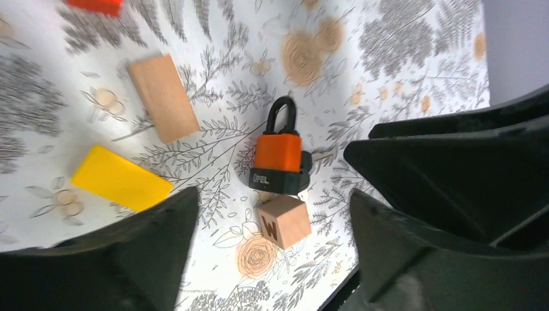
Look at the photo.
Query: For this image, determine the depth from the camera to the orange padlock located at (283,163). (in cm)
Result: 19 cm
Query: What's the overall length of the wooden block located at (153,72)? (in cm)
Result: 5 cm
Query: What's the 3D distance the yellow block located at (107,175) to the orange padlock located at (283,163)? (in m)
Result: 0.11 m
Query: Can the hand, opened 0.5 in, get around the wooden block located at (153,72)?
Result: no
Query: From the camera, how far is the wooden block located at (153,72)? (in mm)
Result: 164 mm
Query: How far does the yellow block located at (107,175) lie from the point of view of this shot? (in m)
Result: 0.16 m
